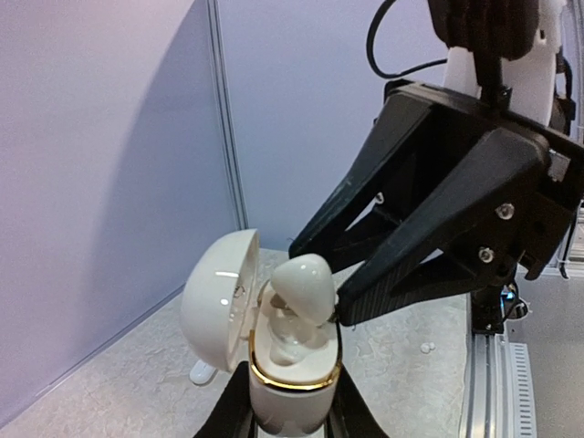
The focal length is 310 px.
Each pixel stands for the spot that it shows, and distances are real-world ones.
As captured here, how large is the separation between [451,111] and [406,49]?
708 mm

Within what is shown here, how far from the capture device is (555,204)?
0.276 feet

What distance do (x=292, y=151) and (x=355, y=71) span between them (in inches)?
11.80

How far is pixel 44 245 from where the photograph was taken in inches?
19.32

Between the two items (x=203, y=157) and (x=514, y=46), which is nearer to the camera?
(x=514, y=46)

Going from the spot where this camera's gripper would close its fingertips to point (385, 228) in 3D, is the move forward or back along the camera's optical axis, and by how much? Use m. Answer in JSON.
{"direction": "forward", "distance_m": 0.034}

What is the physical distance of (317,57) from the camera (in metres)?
0.773

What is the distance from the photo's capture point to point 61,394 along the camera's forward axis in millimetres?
436

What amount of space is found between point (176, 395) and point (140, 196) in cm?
47.4

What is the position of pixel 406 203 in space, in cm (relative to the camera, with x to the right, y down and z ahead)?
(4.9, -0.5, 12.3)

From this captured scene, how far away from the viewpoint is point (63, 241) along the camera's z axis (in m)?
0.531

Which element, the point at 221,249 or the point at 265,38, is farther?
the point at 265,38

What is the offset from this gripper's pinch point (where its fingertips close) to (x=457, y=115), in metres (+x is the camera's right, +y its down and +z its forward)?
(0.062, -0.089, 0.007)

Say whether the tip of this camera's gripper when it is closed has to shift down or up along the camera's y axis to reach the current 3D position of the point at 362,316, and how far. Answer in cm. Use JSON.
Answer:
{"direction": "up", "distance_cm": 2.4}

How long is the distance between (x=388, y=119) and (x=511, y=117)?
0.170 ft

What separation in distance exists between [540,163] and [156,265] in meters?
0.832

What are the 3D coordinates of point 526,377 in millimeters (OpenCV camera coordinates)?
(408, 279, 375)

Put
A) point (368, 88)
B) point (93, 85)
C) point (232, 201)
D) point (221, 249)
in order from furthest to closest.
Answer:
point (232, 201), point (368, 88), point (93, 85), point (221, 249)

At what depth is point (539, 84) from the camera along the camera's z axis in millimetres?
83

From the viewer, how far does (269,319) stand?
0.076m

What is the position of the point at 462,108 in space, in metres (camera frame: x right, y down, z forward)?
(0.065, -0.040, 0.100)

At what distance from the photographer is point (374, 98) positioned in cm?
74.4

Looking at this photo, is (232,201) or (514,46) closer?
(514,46)

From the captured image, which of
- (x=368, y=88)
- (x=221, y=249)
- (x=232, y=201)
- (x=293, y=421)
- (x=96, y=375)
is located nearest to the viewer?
(x=293, y=421)

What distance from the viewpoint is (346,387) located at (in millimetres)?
75

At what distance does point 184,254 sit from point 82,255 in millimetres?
326

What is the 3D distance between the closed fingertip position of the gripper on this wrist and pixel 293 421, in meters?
0.030
